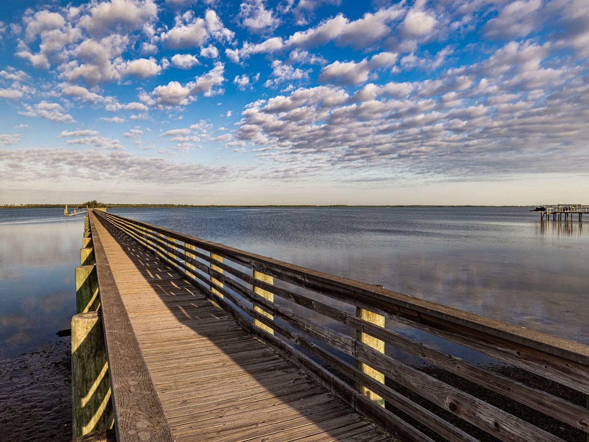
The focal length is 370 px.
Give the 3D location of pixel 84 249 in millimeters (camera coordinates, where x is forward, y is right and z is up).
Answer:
(11781, -6690, -913)

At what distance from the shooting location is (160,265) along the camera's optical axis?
38.9 feet

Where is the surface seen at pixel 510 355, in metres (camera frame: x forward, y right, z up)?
(2.02, 1.18, -0.74)

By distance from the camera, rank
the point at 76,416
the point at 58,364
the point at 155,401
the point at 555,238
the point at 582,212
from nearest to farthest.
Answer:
the point at 155,401
the point at 76,416
the point at 58,364
the point at 555,238
the point at 582,212

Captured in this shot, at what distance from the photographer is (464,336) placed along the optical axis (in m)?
2.29

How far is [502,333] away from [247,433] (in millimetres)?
2088

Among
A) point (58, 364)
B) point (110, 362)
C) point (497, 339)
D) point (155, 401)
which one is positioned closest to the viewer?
point (155, 401)

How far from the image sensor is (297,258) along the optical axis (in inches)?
925

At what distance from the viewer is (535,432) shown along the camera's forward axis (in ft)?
6.32

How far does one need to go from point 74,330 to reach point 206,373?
6.19 ft

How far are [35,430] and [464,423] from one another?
6414 millimetres

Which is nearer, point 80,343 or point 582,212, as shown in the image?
point 80,343

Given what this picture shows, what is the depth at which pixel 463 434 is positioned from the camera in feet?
7.59

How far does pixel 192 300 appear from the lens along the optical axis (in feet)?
24.3

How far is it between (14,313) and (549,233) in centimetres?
5360

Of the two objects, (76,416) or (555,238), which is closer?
(76,416)

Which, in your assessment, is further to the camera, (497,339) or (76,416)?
(76,416)

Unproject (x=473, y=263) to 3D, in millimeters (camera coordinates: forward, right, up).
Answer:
(22438, 10898, -2596)

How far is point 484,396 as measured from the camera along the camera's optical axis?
6.54 metres

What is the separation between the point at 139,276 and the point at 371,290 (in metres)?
8.38

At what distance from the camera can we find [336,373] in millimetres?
7230

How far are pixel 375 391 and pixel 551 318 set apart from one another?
35.9ft

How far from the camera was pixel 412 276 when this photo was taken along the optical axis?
59.6ft
